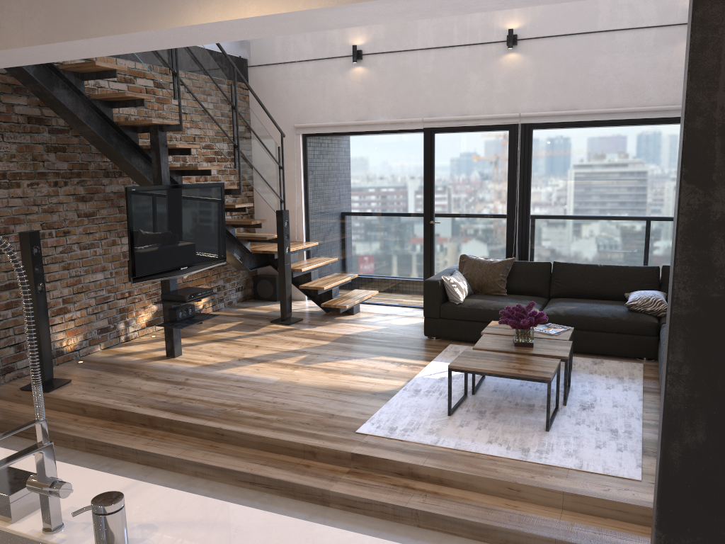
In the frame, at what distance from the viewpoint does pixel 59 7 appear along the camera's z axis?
287 cm

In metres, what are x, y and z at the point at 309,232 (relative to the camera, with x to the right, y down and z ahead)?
(-0.66, -0.61, 7.77)

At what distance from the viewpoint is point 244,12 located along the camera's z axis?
2491 millimetres

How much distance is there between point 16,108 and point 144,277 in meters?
1.64

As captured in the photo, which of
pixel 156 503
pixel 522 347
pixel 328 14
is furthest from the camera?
pixel 522 347

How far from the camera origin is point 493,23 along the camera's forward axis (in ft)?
21.1

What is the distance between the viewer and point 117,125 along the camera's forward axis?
5.14 metres

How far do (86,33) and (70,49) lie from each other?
1.03 feet

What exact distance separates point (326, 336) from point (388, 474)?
2.72 m

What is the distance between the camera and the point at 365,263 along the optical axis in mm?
7540

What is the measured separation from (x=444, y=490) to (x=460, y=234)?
4.03m

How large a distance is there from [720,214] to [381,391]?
3991mm

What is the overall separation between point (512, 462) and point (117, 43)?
9.71 ft

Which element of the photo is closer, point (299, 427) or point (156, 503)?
point (156, 503)

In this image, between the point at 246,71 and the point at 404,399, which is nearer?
the point at 404,399

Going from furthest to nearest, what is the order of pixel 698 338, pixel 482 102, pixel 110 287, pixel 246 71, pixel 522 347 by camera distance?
pixel 246 71, pixel 482 102, pixel 110 287, pixel 522 347, pixel 698 338

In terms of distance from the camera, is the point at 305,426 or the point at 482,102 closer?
the point at 305,426

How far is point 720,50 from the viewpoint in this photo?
0.73 metres

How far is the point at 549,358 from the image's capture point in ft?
14.0

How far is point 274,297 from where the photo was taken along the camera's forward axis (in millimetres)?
7842

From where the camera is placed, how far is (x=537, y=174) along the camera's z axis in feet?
21.6

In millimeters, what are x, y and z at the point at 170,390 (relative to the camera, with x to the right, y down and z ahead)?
(-1448, 820, 4728)

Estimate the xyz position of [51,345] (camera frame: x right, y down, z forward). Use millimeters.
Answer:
(-2406, 492, 4855)
